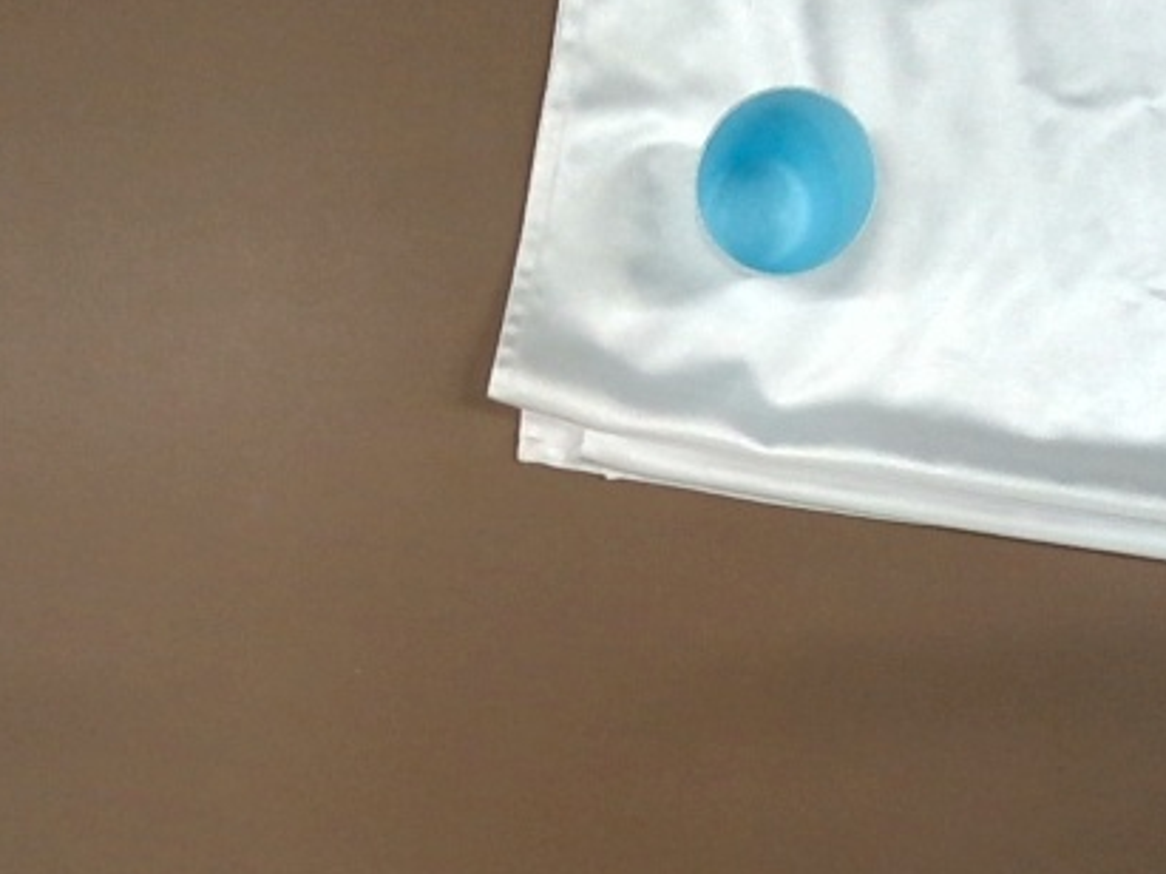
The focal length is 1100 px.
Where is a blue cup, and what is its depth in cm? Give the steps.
Location: (787, 180)
Endpoints: (787, 89), (787, 273)
Size in the image = 273 - 89 = 184 px
True size: about 7.9 cm
Depth = focal length * true size / size in the image = 1100 * 7.9 / 184 = 47.2 cm
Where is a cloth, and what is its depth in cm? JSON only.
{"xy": [1116, 322], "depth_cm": 53.2}
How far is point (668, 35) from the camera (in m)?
0.523
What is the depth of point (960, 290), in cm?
53.3
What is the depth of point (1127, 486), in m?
0.541
